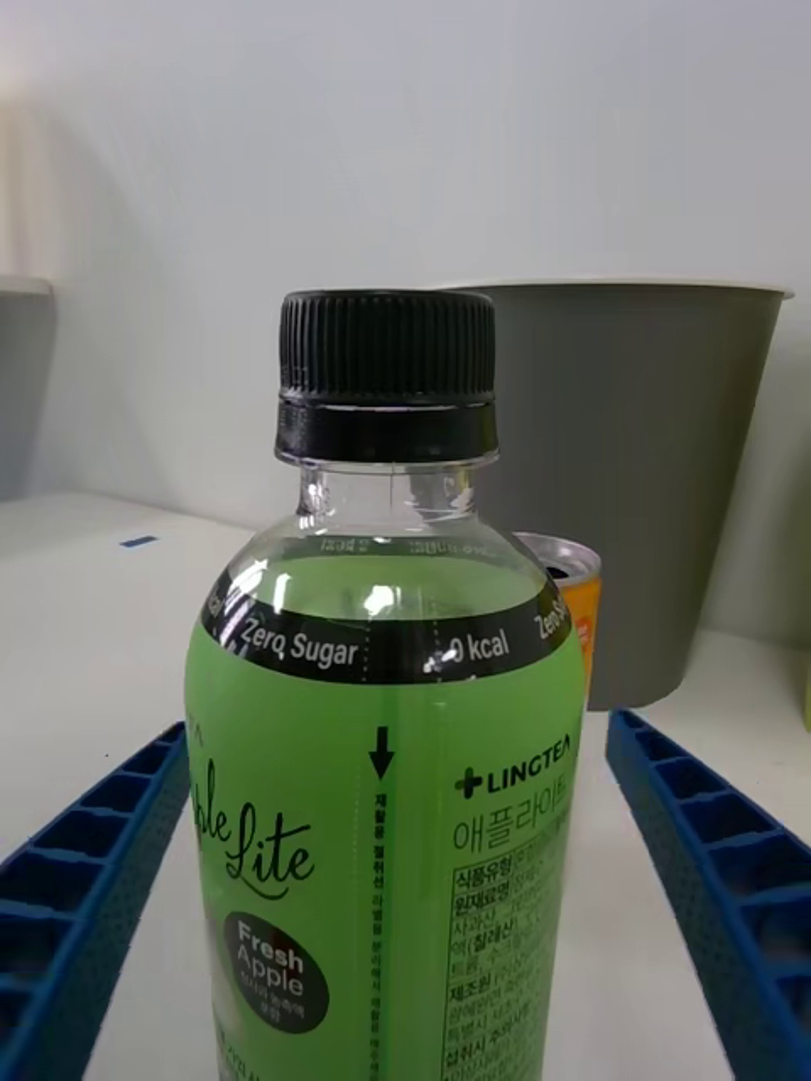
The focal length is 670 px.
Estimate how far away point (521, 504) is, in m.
0.343
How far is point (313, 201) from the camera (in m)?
0.554
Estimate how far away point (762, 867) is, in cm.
10.2
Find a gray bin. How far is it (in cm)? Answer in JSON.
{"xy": [634, 426], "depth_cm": 31.7}
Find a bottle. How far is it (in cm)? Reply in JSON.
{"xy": [384, 733], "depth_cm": 9.4}
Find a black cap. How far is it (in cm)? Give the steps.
Position in the image: (413, 377)
Edge pixels: (386, 291), (386, 461)
Apparent size = 461 - 291 = 170 px
Actual size: about 2.5 cm
Depth = focal length * actual size / apparent size = 670 * 2.5 / 170 = 9.9 cm
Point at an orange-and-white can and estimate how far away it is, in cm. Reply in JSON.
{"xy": [575, 571], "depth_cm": 21.0}
